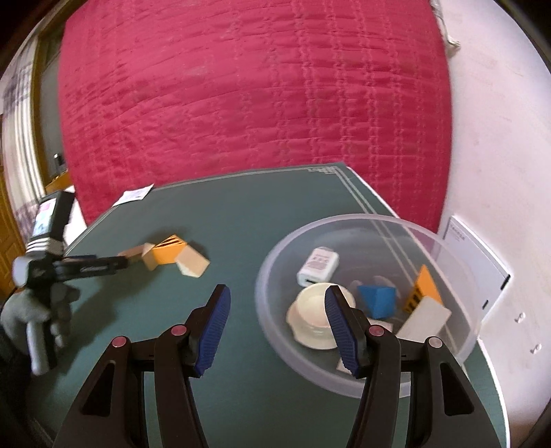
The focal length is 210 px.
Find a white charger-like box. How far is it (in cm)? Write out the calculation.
Pixel: (319, 265)
Edge pixels: (306, 260), (331, 277)
Size in pixels = √((331 - 306)² + (277 - 260)²) = 30 px
Actual size ≈ 3.1 cm
Distance = focal length · actual size / size in pixels = 210 · 3.1 / 30 = 21.7 cm
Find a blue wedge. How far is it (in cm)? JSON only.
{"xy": [377, 300], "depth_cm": 15.9}
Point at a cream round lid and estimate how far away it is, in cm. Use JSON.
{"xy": [312, 321], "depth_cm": 15.4}
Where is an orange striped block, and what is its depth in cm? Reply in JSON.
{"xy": [422, 289], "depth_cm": 14.3}
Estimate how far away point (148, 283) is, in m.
0.239
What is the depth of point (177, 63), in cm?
44.5
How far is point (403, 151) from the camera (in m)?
0.586
